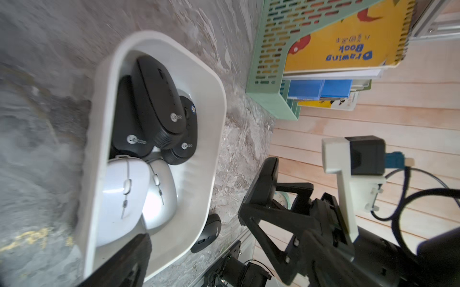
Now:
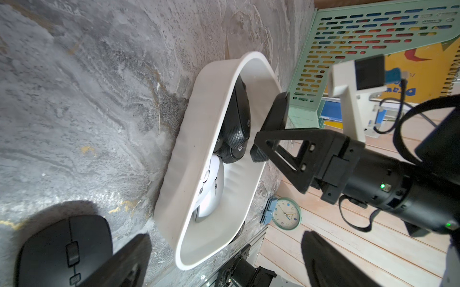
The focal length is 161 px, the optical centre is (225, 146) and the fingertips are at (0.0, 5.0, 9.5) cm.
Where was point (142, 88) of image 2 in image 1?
[6, 96]
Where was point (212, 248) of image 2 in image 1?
[162, 262]
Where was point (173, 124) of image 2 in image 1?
[78, 132]
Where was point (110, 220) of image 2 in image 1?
[6, 259]
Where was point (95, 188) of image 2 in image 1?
out of view
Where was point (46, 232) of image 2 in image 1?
out of view
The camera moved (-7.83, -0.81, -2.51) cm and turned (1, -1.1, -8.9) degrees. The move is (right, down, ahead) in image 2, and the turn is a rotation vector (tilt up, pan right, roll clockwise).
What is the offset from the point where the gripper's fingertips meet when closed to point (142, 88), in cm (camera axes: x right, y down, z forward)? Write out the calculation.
Same point in image 1: (6, 96)
Lens distortion: small
Corrected for the turn = (6, 96) rotated by (-1, 1.1, 8.9) degrees = (26, 68)
Shift in x = 26 - 142 = -116 px
Pixels from centre = 26 - 225 = -199 px
Depth = (focal length * move right - pixels from centre * move ahead) / shift = (161 * (-7.83) - (-199) * (-2.51)) / (-116) = (-1260.63 - 499.49) / (-116) = -1760.12 / (-116) = 15.2 cm
Right of the camera ≈ -7.8 cm
Down from the camera ≈ -5.1 cm
From the fingertips = (right, down, depth) - fingertips = (-7.8, -5.1, 15.2) - (0.0, 5.0, 9.5) = (-7.8, -10.1, 5.7) cm
Between the fingers? no
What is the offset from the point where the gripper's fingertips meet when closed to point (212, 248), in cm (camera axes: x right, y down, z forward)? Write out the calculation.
Same point in image 1: (162, 262)
Lens distortion: small
Corrected for the turn = (162, 262) rotated by (-1, 1.1, 8.9) degrees = (147, 254)
Shift in x = 147 - 212 = -65 px
Pixels from centre = 147 - 225 = -78 px
Depth = (focal length * move right - pixels from centre * move ahead) / shift = (161 * (-7.83) - (-78) * (-2.51)) / (-65) = (-1260.63 - 195.78) / (-65) = -1456.41 / (-65) = 22.4 cm
Right of the camera ≈ -1.8 cm
Down from the camera ≈ 13.2 cm
From the fingertips = (right, down, depth) - fingertips = (-1.8, 13.2, 22.4) - (0.0, 5.0, 9.5) = (-1.8, 8.2, 12.9) cm
Between the fingers? no
